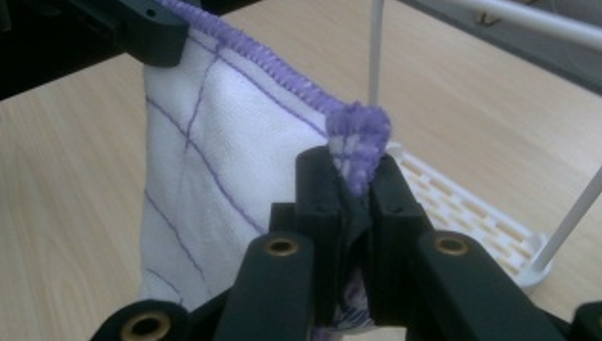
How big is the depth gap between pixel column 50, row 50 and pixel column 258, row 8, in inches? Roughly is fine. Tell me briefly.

by 24 inches

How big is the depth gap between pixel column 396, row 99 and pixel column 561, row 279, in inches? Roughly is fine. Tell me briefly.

by 6 inches

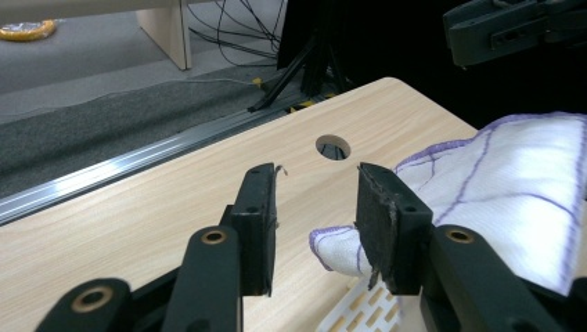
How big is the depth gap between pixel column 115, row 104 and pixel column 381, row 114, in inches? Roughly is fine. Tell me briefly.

by 31 inches

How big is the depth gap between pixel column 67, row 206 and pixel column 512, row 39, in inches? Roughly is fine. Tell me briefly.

by 5 inches

